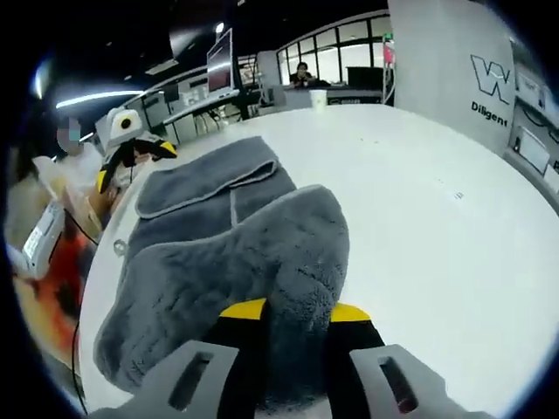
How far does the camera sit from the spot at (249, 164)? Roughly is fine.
267 mm
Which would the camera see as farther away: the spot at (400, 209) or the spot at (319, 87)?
the spot at (319, 87)
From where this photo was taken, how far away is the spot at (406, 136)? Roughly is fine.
381 mm
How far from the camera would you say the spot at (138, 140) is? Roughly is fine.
266 mm
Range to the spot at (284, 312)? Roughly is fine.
90 mm
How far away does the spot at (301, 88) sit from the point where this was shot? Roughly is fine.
2194 mm
